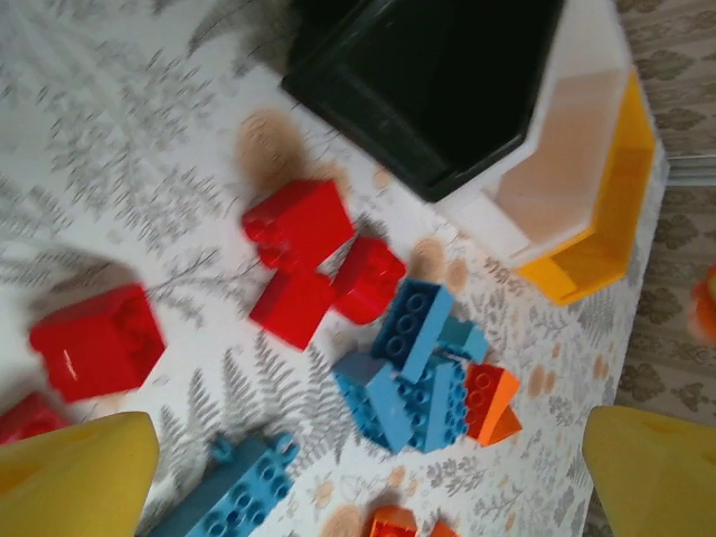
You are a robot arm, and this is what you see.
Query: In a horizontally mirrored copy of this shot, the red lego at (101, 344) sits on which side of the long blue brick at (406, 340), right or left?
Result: right
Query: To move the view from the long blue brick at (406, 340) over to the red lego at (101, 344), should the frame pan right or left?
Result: left
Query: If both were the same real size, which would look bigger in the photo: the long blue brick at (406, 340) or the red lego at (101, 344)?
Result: the red lego
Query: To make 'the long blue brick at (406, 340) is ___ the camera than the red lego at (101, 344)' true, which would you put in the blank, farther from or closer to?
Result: farther from
